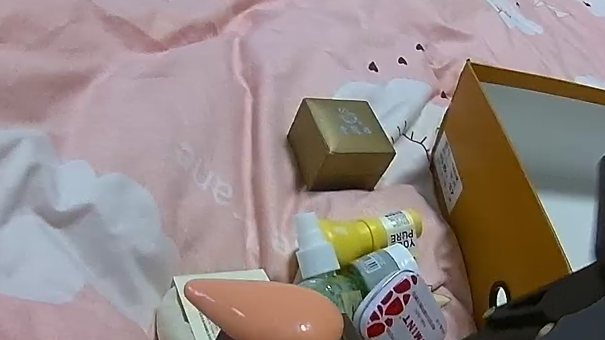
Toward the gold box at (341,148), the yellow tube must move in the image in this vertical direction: up.
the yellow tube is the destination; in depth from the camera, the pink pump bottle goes farther
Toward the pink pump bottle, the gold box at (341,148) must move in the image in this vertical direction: down.
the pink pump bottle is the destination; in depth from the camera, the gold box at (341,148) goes closer
